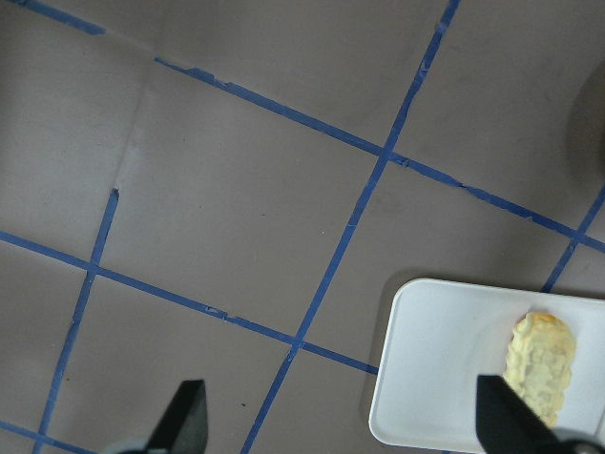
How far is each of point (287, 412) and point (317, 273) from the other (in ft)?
0.603

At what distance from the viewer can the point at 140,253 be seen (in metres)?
0.485

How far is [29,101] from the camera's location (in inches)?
17.41

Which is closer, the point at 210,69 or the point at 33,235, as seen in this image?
the point at 210,69

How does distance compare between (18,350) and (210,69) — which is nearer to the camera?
(210,69)

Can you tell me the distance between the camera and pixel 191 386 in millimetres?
139

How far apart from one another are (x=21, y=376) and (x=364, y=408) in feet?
1.345

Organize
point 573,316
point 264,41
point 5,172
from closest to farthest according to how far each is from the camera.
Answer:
point 264,41
point 5,172
point 573,316

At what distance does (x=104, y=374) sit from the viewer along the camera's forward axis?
525 millimetres

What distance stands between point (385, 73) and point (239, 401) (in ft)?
1.333

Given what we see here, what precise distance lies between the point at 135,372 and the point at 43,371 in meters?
0.109

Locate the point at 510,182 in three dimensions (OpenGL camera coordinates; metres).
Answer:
(0.220, 0.047, -0.469)

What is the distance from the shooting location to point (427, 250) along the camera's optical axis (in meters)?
0.487

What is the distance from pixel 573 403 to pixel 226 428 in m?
0.427

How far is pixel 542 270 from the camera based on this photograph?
0.495 m

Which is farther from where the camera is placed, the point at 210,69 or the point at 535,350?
the point at 535,350

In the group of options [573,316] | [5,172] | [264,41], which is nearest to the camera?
[264,41]

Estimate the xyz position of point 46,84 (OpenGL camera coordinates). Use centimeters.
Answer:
(-25.3, 14.1, -43.8)

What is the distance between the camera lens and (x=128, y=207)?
47.2 centimetres

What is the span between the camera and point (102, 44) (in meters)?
0.429

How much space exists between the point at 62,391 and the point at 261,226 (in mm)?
317

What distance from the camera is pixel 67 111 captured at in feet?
1.460

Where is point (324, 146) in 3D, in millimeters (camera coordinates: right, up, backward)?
(23, 83, -457)
